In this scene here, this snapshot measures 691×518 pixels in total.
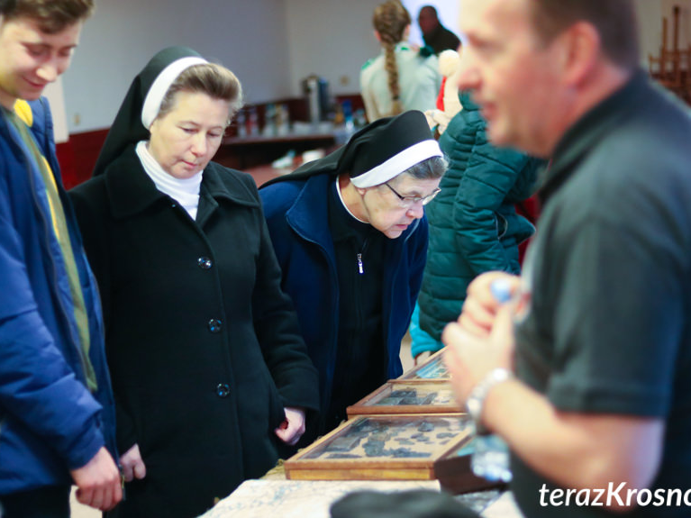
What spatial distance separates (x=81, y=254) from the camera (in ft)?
6.10

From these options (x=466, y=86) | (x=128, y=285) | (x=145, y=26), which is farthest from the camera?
(x=145, y=26)

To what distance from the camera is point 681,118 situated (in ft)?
3.07

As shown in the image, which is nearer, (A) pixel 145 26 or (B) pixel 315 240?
(B) pixel 315 240

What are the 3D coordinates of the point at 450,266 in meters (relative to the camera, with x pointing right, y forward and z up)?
(0.43, 3.44, -0.03)

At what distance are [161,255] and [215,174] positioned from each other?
30 centimetres

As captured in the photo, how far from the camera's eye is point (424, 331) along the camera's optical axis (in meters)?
3.63

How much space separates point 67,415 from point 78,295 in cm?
29

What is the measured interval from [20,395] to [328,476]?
2.12 ft

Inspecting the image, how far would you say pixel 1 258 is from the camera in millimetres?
1579

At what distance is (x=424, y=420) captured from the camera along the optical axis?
2.02m

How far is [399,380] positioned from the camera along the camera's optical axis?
2.36 meters

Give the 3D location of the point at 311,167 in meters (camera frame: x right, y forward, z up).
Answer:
(-0.11, 2.59, 0.28)

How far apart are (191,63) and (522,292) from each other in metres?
1.31

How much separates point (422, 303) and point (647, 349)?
8.97ft

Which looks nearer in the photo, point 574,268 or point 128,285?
point 574,268

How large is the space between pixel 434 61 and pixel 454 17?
3.13 metres

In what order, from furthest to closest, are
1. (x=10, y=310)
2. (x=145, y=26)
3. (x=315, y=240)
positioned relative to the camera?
1. (x=145, y=26)
2. (x=315, y=240)
3. (x=10, y=310)

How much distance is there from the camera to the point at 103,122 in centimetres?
757

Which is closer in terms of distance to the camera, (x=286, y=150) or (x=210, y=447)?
(x=210, y=447)

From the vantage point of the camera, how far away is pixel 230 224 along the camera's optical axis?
7.18ft

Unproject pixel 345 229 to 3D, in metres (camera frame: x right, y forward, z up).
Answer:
(0.00, 2.50, 0.09)

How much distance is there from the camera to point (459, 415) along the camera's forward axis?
6.60 feet
